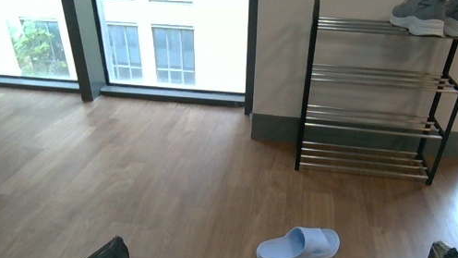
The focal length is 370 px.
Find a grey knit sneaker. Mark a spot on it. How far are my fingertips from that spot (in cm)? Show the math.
Where the fingertips would meet: at (273, 250), depth ≈ 10.2 cm
Grey knit sneaker: at (421, 12), depth ≈ 99.7 cm
Forward = object depth - fingertip depth = 99.7 - 10.2 = 89.5 cm
Right of the fingertips ≈ 48.2 cm
Down from the fingertips ≈ -45.7 cm
Straight-line distance = sqrt(forward^2 + right^2 + down^2) = sqrt(89.5^2 + 48.2^2 + (-45.7)^2) = 111.5 cm
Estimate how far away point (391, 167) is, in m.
1.247
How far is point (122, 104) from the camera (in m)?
1.720
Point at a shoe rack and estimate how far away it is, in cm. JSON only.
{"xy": [413, 160], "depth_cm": 128.5}
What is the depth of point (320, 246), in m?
0.848
